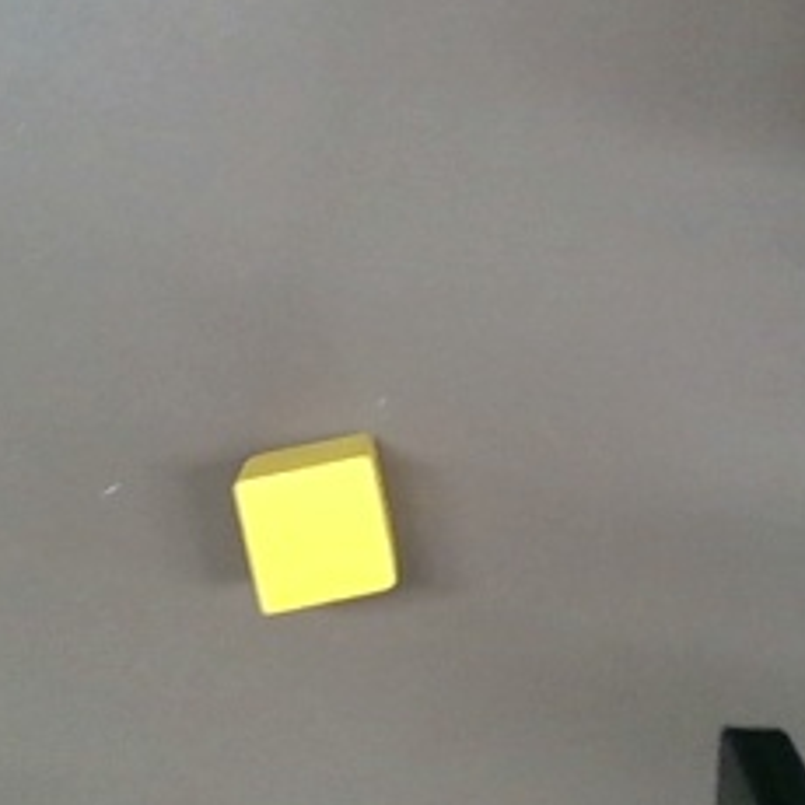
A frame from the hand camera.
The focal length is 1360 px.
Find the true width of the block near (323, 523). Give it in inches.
2.1 inches.
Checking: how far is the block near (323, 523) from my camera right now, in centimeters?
48.0 centimeters.
